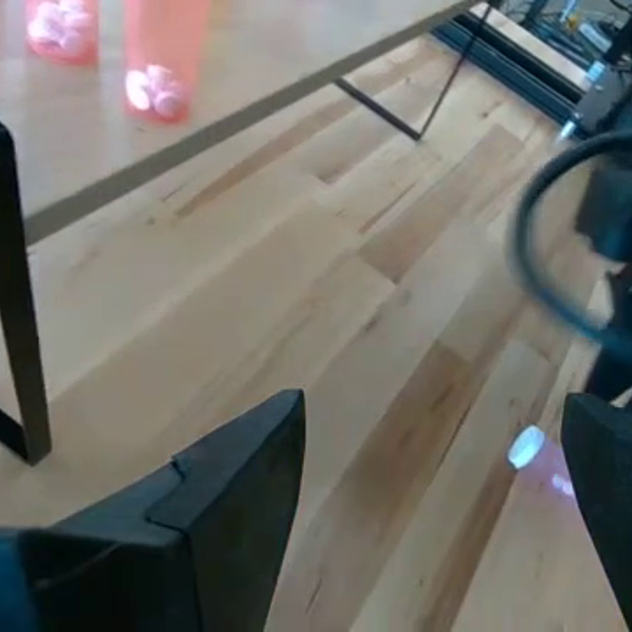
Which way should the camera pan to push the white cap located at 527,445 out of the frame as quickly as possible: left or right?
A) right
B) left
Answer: B
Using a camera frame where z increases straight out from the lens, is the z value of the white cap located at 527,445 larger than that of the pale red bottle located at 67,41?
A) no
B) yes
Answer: B
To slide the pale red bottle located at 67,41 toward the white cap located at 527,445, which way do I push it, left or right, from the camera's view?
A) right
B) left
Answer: A
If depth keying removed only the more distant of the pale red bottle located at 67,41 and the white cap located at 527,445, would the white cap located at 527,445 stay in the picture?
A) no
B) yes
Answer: A
